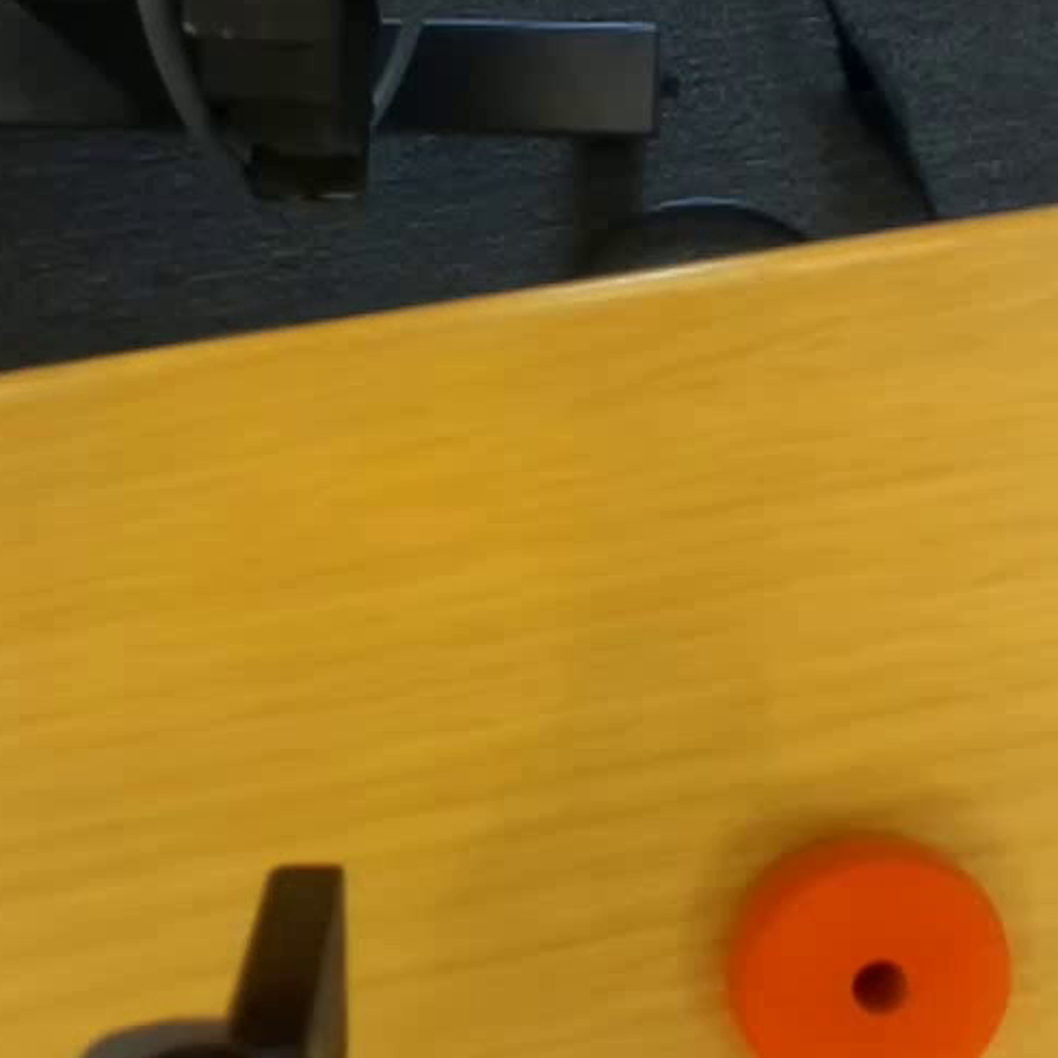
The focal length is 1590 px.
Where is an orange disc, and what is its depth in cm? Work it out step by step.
Pixel: (868, 948)
Opposite edges: (728, 972), (1009, 972)
Apparent size = 1009 - 728 = 281 px
Physical size: about 3.6 cm
Depth = focal length * physical size / apparent size = 1590 * 3.6 / 281 = 20.4 cm
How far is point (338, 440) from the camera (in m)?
0.20
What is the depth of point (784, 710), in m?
0.21
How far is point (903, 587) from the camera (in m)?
0.21
